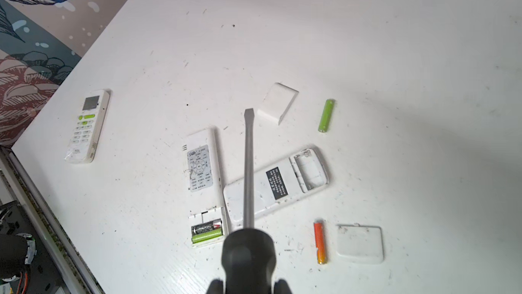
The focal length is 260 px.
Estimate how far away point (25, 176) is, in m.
0.522
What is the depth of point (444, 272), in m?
0.256
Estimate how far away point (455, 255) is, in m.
0.258
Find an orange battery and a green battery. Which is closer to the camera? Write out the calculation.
Orange battery: at (317, 224), depth ≈ 30.0 cm
Green battery: at (330, 102), depth ≈ 34.9 cm
Compare the depths: 30.0 < 34.9
Closer: orange battery
